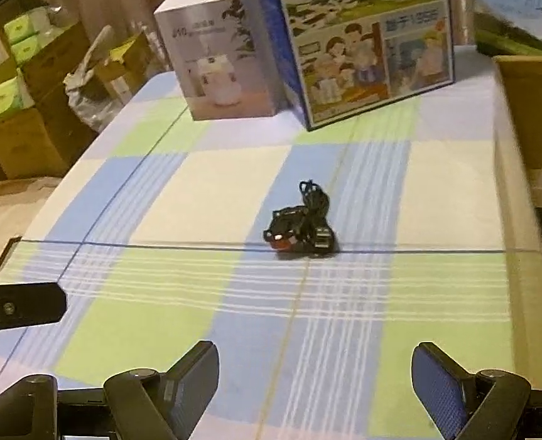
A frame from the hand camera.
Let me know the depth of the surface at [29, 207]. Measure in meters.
Depth: 1.200 meters.
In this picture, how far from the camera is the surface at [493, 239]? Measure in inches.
Looks like 15.1 inches.
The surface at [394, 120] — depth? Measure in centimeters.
It's roughly 56.0 centimeters from the lens.
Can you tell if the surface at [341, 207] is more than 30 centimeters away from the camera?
Yes
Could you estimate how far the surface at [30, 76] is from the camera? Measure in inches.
45.0 inches, roughly.
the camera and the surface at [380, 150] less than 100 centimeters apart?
Yes
